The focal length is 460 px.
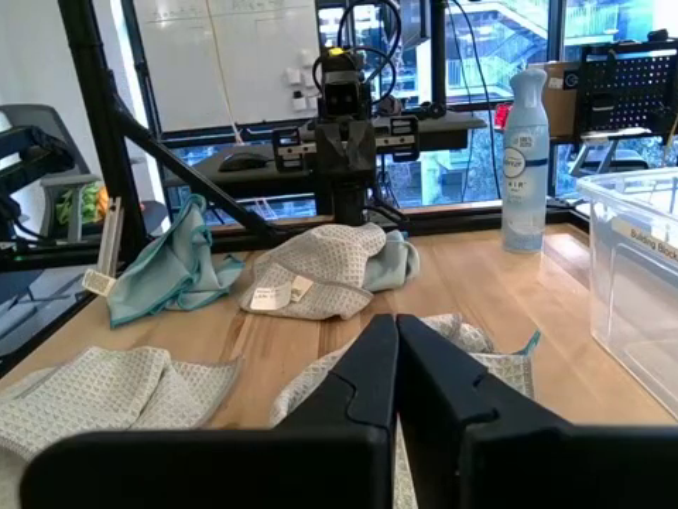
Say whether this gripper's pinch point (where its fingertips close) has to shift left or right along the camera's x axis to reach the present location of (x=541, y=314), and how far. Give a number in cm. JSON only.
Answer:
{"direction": "right", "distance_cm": 20.0}

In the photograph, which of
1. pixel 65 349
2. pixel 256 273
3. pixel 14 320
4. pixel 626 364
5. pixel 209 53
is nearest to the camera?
pixel 626 364

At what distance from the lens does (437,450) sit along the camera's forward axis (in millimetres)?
70

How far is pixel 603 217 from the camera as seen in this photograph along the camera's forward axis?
0.365 metres

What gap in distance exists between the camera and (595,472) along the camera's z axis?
34 mm

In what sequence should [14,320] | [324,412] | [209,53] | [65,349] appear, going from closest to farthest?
[324,412]
[65,349]
[14,320]
[209,53]

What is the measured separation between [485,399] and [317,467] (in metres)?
0.038

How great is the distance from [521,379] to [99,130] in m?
0.684

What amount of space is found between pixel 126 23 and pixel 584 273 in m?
3.576

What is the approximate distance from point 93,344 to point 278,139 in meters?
0.319

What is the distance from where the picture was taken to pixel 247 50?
10.578 ft

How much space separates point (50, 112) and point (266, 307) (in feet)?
7.257

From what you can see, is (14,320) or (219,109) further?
(219,109)

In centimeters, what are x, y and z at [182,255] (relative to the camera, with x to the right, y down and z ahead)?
(-20.3, 0.1, 60.6)

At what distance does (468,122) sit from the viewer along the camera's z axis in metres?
1.071

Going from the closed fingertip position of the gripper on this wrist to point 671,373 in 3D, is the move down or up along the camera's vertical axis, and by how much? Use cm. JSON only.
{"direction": "down", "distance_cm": 6.6}

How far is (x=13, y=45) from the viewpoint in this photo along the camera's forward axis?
283.8 cm

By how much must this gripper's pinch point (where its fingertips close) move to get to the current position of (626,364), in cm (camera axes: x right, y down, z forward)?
(22.7, 7.3, 26.5)

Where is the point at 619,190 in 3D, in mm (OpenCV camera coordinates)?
(250, -57, 397)

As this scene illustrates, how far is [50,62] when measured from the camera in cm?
290.4

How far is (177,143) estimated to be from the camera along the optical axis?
345.4cm

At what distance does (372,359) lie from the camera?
79 millimetres

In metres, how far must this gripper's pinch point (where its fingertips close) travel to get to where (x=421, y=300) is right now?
0.438

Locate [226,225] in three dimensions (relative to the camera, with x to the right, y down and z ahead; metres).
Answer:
(-0.205, -0.053, 0.850)

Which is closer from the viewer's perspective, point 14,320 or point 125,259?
point 125,259

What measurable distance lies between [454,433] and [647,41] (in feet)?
8.227

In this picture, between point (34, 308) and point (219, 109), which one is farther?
point (219, 109)
